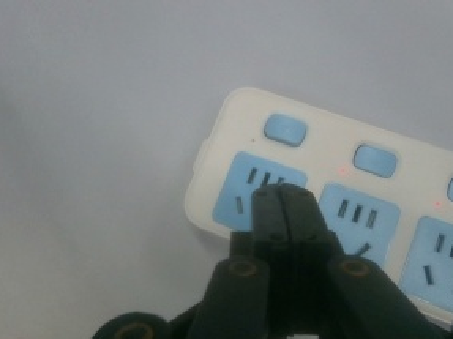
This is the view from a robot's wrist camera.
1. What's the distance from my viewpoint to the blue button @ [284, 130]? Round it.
16 cm
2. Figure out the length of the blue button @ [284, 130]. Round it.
2 cm
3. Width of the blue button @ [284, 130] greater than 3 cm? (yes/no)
no
